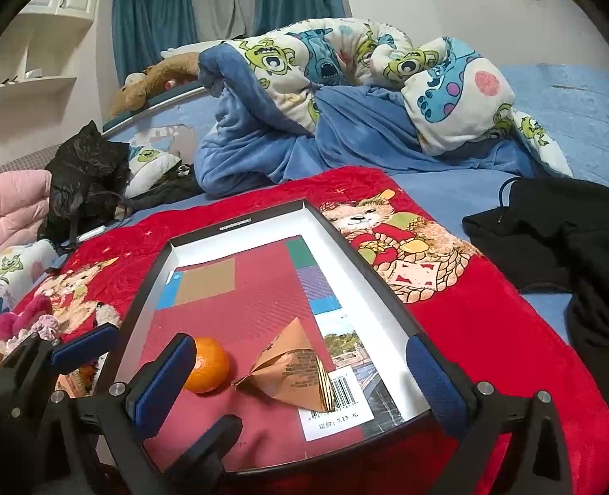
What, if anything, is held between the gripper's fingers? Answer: The gripper's fingers are not holding anything.
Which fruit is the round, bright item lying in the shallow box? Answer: Orange
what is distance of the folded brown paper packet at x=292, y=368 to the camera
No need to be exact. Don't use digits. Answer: eleven centimetres
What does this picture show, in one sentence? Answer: Black gripper fingers with blue pads reach around a shallow box holding a round orange fruit and a folded brown packet, set on a red blanket on a messy bed.
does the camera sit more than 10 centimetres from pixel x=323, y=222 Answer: yes
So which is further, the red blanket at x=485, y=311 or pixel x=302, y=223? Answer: pixel x=302, y=223
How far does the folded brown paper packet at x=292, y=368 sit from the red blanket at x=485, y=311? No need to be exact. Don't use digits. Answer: fifteen centimetres
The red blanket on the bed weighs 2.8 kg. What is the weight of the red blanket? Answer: 2.8 kg
